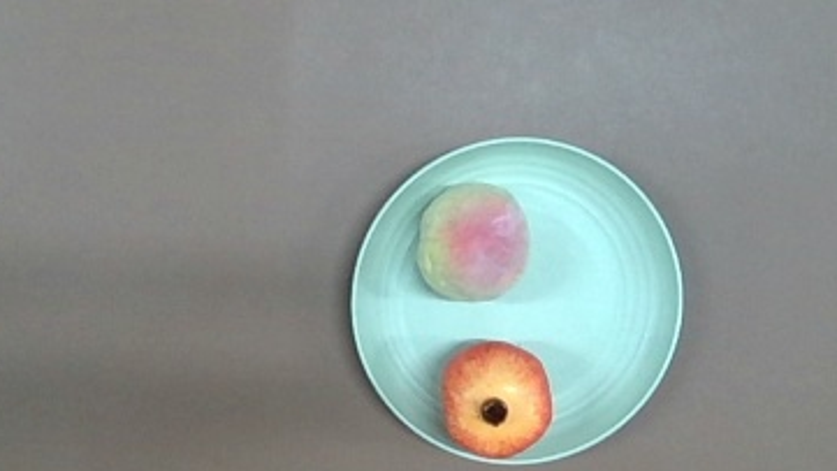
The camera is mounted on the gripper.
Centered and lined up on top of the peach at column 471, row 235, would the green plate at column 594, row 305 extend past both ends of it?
yes
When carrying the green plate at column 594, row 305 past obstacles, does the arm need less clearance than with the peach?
no
